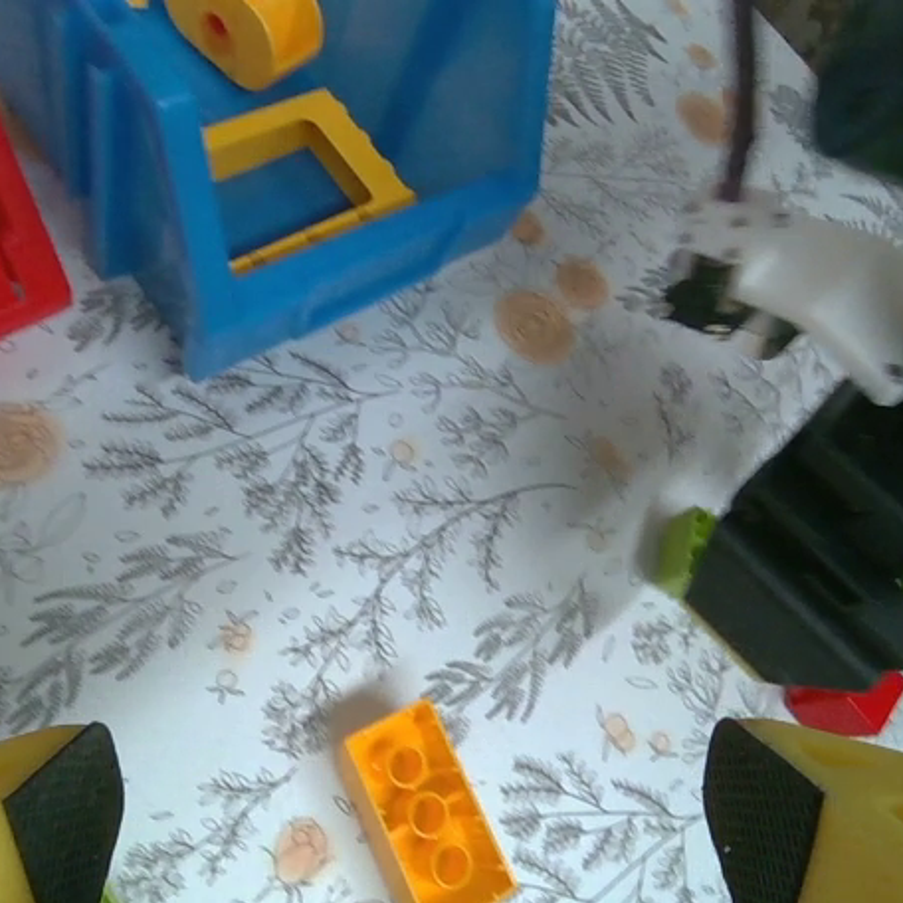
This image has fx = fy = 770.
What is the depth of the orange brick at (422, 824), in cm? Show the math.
Physical size ≈ 3.5 cm
Edge pixels: (374, 847), (477, 799)
Size in the image = sqrt((477 - 374)^2 + (847 - 799)^2) = 114 px
Distance from the camera = focal length * physical size / size in the image = 770 * 3.5 / 114 = 23.6 cm
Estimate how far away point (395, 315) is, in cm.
32.7
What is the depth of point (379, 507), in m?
0.29
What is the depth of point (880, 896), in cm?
6.1
